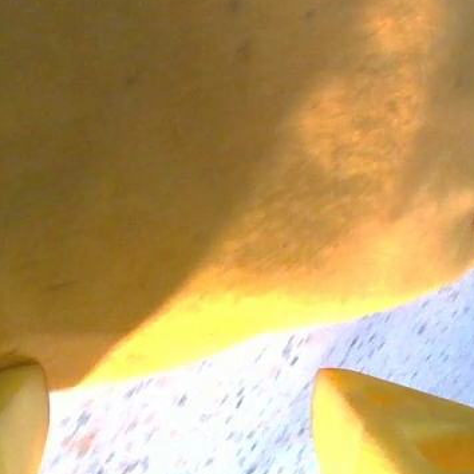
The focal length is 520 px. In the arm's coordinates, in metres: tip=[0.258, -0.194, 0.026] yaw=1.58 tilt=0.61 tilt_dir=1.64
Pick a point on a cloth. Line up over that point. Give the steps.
Cloth: at (118, 111)
Going straight down, the gripper lands at: (145, 360)
Error right in the image: about -0.003 m
Error up in the image: about 0.049 m
Image right, in the arm's axes = (cos(yaw), sin(yaw)) = (cos(1.58), sin(1.58)) = (-0.009, 1.000)
Image up, in the arm's axes = (-sin(yaw), cos(yaw)) = (-1.000, -0.009)
Move = error right * image right + error up * image up = -0.003 * (-0.009, 1.000) + 0.049 * (-1.000, -0.009) = (-0.049, -0.003) m
New position = tip + move = (0.258, -0.194) + (-0.049, -0.003) = (0.209, -0.197) m
Distance to move = sqrt((-0.049)^2 + (-0.003)^2) = 0.049 m
Lined up before the move (within 0.02 m)? 0.049 >= 0.02, so no
